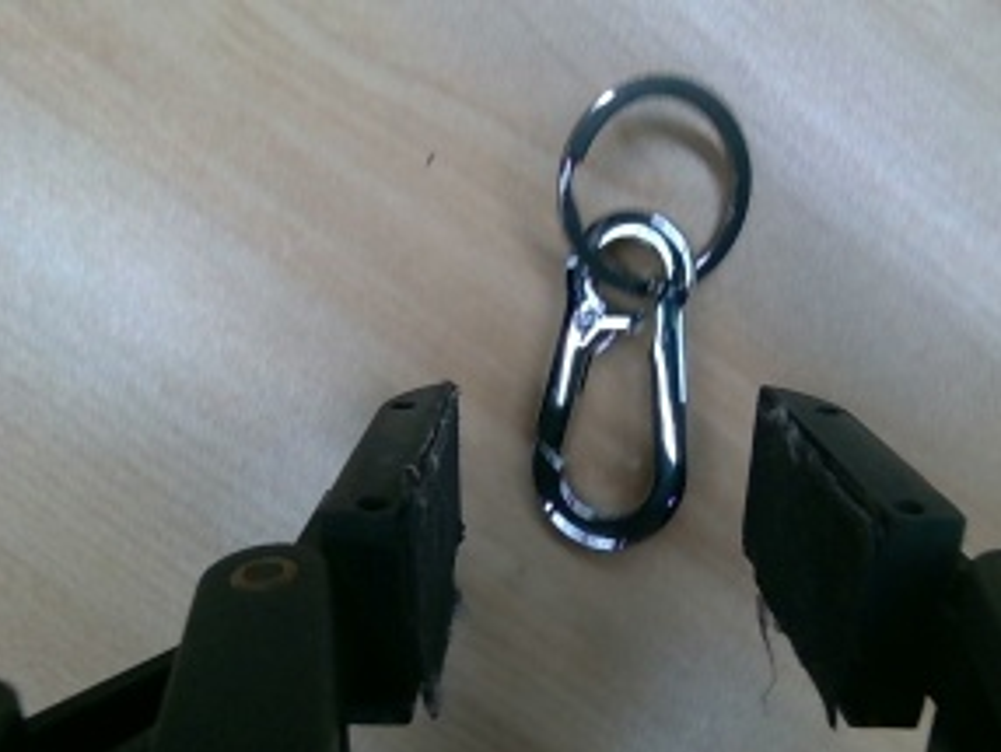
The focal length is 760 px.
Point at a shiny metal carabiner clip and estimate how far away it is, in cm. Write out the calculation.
Position in the image: (603, 533)
Edge pixels: (551, 379), (684, 385)
Apparent size = √((684 - 551)² + (385 - 379)²) = 133 px
Physical size ≈ 2.0 cm
Depth = focal length × physical size / apparent size = 760 × 2.0 / 133 = 11.4 cm
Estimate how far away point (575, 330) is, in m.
0.114
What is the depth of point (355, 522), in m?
0.069
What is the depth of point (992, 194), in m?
0.115
